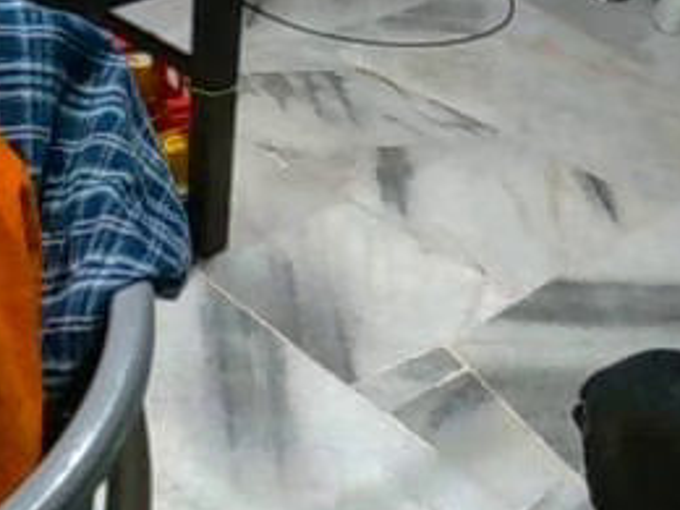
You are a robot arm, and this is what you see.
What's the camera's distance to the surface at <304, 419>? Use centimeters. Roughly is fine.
109 centimeters
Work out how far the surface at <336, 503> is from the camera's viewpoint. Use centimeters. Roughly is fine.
102 centimeters
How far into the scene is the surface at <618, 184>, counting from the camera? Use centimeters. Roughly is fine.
148 centimeters
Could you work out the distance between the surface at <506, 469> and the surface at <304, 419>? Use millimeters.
206 millimeters
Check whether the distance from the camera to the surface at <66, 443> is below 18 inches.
yes
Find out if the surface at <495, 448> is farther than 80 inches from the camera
no
